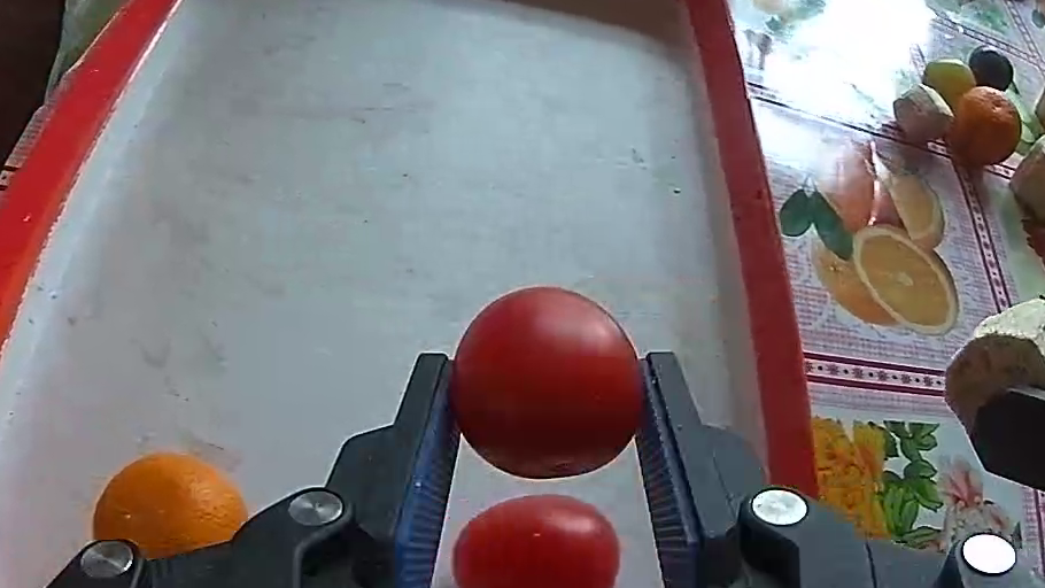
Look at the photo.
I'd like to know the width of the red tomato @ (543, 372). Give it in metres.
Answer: 0.030 metres
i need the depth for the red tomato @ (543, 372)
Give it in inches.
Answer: 4.1 inches
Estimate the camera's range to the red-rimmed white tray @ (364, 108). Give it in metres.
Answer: 0.228 metres
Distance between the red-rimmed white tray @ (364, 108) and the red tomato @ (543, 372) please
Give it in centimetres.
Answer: 14.7 centimetres
